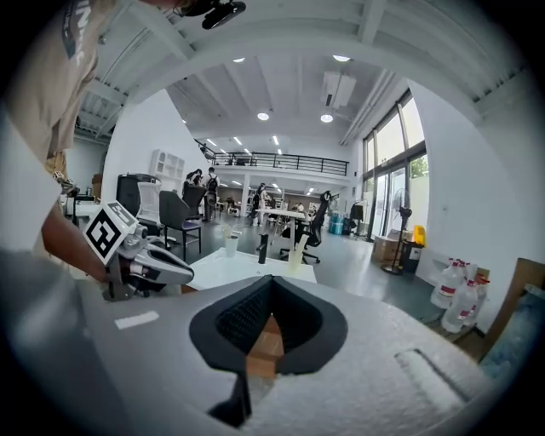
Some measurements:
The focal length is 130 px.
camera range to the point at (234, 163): 6761 mm
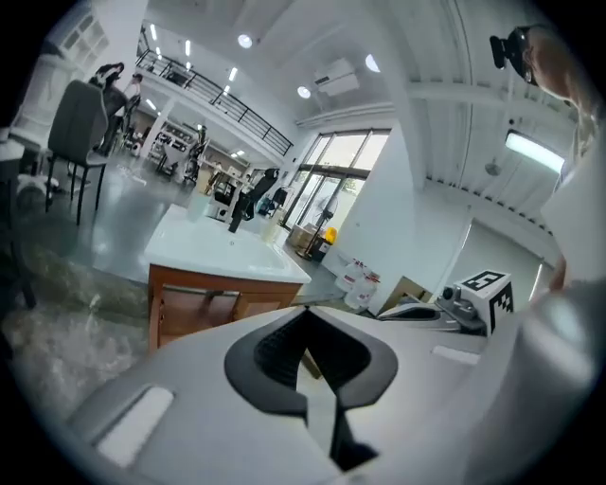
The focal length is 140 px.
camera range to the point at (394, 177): 2700 mm
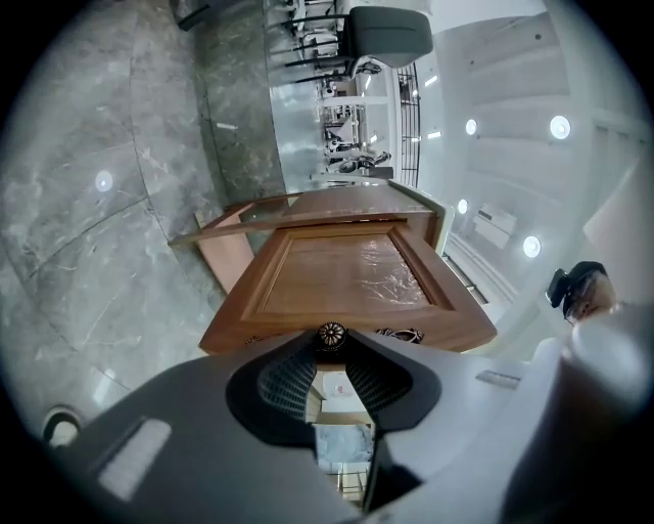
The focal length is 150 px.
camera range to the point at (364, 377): 78 mm
